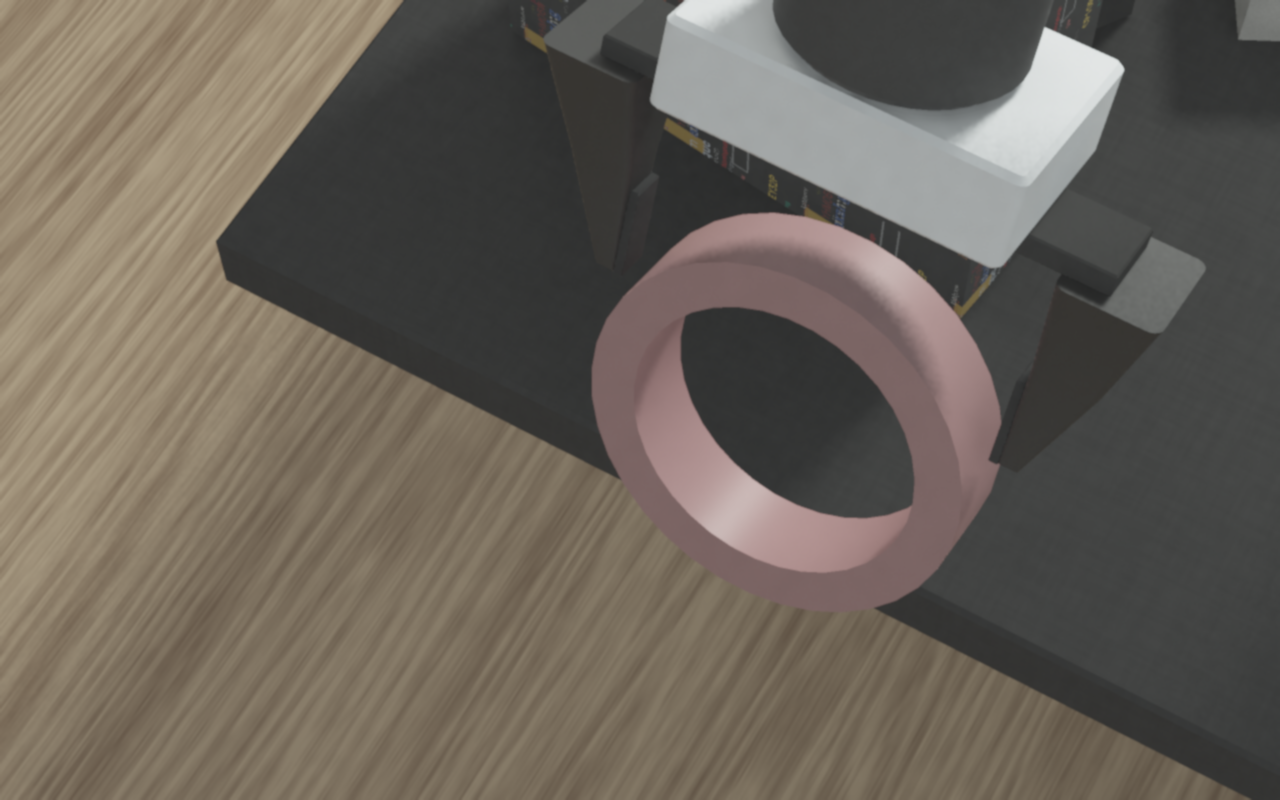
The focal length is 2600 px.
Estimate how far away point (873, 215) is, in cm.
89.0
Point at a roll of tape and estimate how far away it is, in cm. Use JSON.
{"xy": [869, 329], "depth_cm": 59.2}
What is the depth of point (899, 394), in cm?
59.8
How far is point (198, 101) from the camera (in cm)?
183.5
